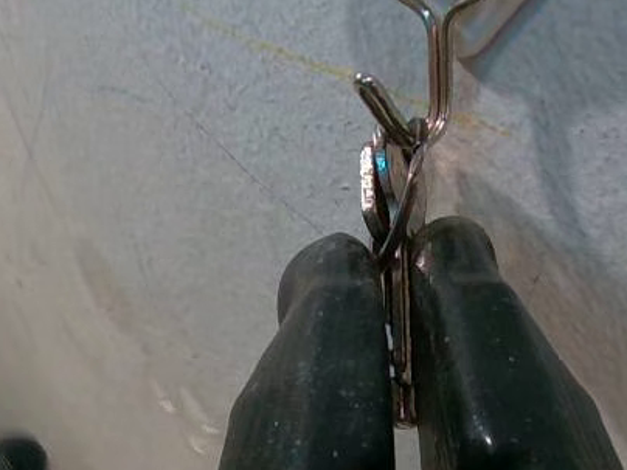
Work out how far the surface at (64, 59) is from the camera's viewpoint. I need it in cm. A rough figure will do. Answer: The camera is 25 cm from the surface at (64, 59).
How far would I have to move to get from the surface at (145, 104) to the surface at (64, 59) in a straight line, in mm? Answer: About 59 mm apart.
